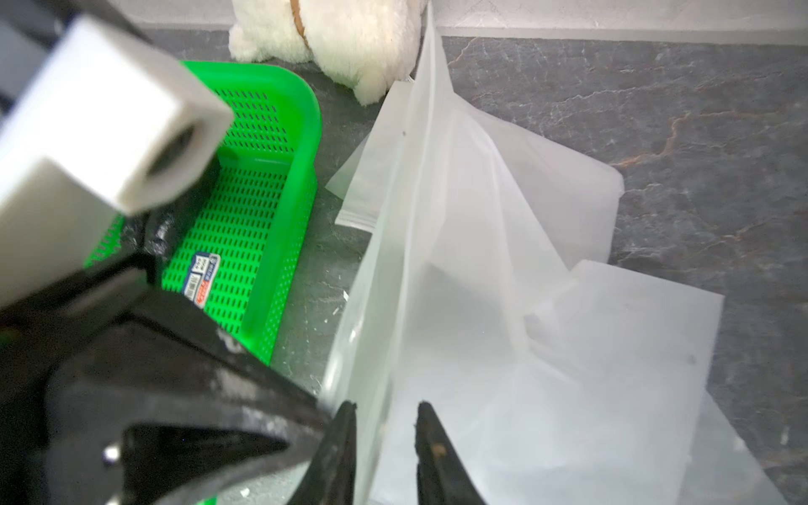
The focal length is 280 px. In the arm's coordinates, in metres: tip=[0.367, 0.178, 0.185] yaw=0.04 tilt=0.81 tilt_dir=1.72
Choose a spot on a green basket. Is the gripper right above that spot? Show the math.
Green basket: pixel (251, 223)
Spot straight below the gripper: (410, 382)
Error right in the picture: about -0.171 m
Error up in the picture: about 0.146 m
Picture right, in the arm's axes = (cos(yaw), sin(yaw)) = (cos(0.04), sin(0.04)) = (0.999, 0.040)
Picture up, in the arm's axes = (-sin(yaw), cos(yaw)) = (-0.040, 0.999)
Move = error right * picture right + error up * picture up = -0.171 * (0.999, 0.040) + 0.146 * (-0.040, 0.999) = (-0.177, 0.139) m
Goal = tip + move = (0.367, 0.178) + (-0.177, 0.139) = (0.190, 0.317) m
Length of the move = sqrt((-0.177)^2 + 0.139^2) = 0.225 m
Lined up (within 0.02 m)? 0.225 >= 0.02, so no
